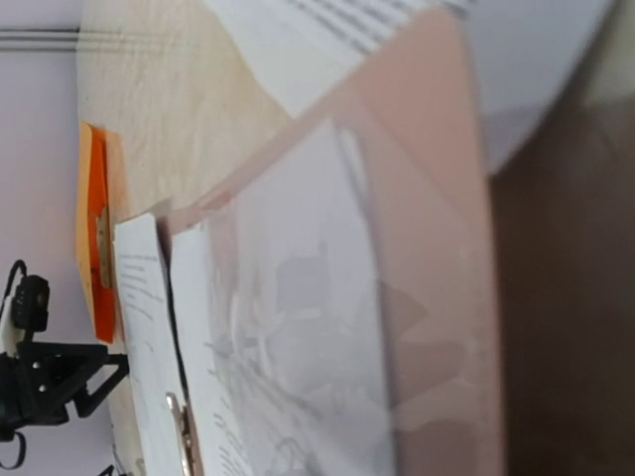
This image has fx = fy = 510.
**Question:** Check: the spot at pixel column 195, row 46 nearer than 10 cm to camera? (Y/N)
**Answer:** N.

**Question:** What's the depth of the spot at pixel column 398, row 218 in this frame? Reply in plain English.
**Answer:** The spot at pixel column 398, row 218 sits 11.6 cm from the camera.

**Question:** Tell me the distance from the viewpoint to the spot at pixel column 375, row 131. Reply in plain English.
**Answer:** In this image, the depth of the spot at pixel column 375, row 131 is roughly 12.0 cm.

